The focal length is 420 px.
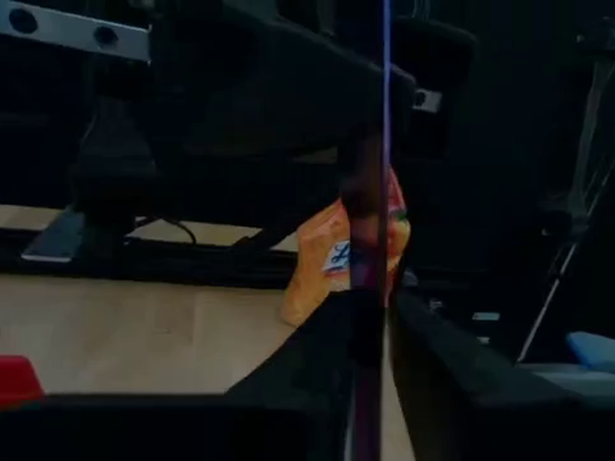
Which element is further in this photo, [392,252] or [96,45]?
[392,252]

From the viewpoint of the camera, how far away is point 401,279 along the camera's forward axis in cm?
60.6

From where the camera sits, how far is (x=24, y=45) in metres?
0.131

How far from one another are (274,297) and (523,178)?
43.4 cm

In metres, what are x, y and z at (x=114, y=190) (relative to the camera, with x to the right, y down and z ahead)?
(-0.206, -0.043, 0.455)

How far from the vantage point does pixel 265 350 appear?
0.451 m

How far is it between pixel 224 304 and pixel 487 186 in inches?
17.11

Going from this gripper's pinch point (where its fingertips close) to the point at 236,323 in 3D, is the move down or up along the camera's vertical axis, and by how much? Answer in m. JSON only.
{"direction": "down", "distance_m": 0.088}

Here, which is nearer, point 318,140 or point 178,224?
point 318,140

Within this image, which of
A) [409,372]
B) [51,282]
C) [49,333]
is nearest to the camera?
[409,372]

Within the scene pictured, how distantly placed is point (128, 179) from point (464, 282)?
19.53 inches

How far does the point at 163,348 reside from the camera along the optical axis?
42.7 centimetres

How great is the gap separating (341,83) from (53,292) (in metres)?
0.501

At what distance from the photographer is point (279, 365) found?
0.066 m

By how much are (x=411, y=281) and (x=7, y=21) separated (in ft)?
1.848

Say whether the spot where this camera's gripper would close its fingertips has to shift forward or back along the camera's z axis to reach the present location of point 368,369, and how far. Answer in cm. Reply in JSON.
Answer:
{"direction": "back", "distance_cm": 2.0}

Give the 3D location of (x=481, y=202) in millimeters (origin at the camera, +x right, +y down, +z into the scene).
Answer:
(276, -44, 644)

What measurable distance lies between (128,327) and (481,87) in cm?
56.9

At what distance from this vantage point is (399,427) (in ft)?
1.258

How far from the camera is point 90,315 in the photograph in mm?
454

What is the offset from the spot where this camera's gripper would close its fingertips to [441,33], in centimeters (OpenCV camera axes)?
(3.9, -10.1, 6.0)

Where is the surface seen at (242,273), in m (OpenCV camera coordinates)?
(-0.086, 0.058, 0.560)

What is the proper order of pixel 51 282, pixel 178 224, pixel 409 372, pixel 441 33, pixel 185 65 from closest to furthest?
pixel 409 372 → pixel 185 65 → pixel 441 33 → pixel 51 282 → pixel 178 224

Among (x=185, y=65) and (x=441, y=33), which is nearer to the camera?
(x=185, y=65)

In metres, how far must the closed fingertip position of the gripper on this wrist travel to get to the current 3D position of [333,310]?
0.021

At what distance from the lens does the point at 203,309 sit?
0.500m

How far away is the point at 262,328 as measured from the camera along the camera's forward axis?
1.594 feet
